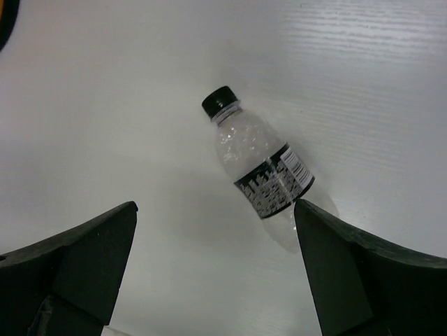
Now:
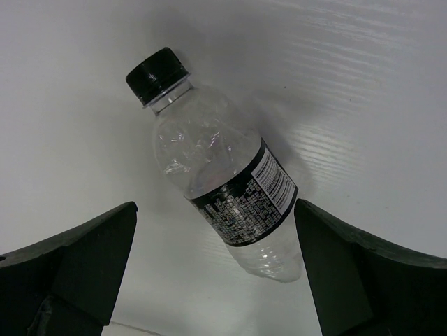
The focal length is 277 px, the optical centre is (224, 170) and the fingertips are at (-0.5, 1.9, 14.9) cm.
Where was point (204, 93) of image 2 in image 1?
[247, 112]
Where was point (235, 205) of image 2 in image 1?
[270, 179]
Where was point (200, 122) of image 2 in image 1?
[244, 130]
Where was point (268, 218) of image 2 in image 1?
[293, 189]
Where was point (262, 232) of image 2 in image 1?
[289, 200]
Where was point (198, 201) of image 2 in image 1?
[242, 180]
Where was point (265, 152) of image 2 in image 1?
[289, 148]
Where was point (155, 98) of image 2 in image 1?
[217, 114]
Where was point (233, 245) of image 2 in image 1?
[267, 216]
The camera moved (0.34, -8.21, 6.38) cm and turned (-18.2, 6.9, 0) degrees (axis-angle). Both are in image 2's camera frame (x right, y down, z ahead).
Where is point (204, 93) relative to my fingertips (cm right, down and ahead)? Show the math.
Match in image 1: (247, 112)
Lens distortion: small
Without the rotation = (247, 112) rotated by (18.2, -6.9, 0) degrees = (214, 10)
Shift in y = 10 - 93 = -83 px
Pixels from centre = 10 - 170 = -160 px
Depth = (focal length * move down - pixels from centre * move ahead) / shift = (277 * (-8.21) - (-160) * 6.38) / (-83) = (-2274.17 - (-1020.8)) / (-83) = -1253.37 / (-83) = 15.1 cm
Right of the camera = (x - centre x) * depth / focal length = (204 - 224) * 15.1 / 277 = -1.1 cm
Down from the camera = (y - centre y) * depth / focal length = (93 - 170) * 15.1 / 277 = -4.2 cm
From the fingertips = (right, down, depth) - fingertips = (-1.1, -4.2, 15.1) - (-0.5, 1.9, 14.9) = (-0.6, -6.1, 0.2) cm
Between the fingers? no
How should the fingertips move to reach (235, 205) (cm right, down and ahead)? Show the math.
Match in image 1: (270, 179)
Lens distortion: small
Without the rotation = (270, 179) rotated by (18.2, -6.9, 0) degrees = (237, 89)
Shift in y = 89 - 205 = -116 px
Pixels from centre = 89 - 170 = -81 px
Depth = (focal length * move down - pixels from centre * move ahead) / shift = (277 * (-8.21) - (-81) * 6.38) / (-116) = (-2274.17 - (-516.78)) / (-116) = -1757.39 / (-116) = 15.1 cm
Right of the camera = (x - centre x) * depth / focal length = (235 - 224) * 15.1 / 277 = 0.6 cm
Down from the camera = (y - centre y) * depth / focal length = (205 - 170) * 15.1 / 277 = 1.9 cm
From the fingertips = (right, down, depth) - fingertips = (0.6, 1.9, 15.1) - (-0.5, 1.9, 14.9) = (1.1, 0.0, 0.2) cm
Between the fingers? yes
